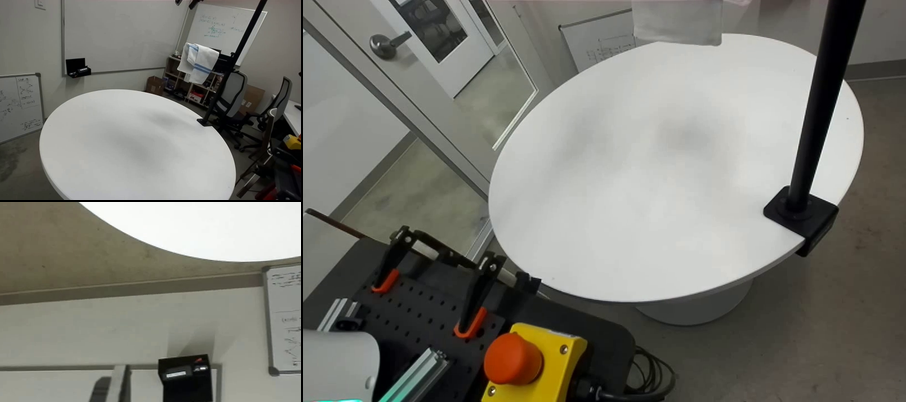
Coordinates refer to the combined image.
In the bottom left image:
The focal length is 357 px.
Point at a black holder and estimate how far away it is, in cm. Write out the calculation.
Position in the image: (186, 381)
Endpoints: (161, 382), (211, 377)
Size in pixels = √((211 − 161)² + (382 − 377)²) = 50 px
True size ≈ 20.3 cm
Depth = focal length × true size / size in pixels = 357 × 20.3 / 50 = 144.9 cm
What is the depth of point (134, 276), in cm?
194.3
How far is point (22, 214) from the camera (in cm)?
173.9
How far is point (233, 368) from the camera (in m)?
1.488
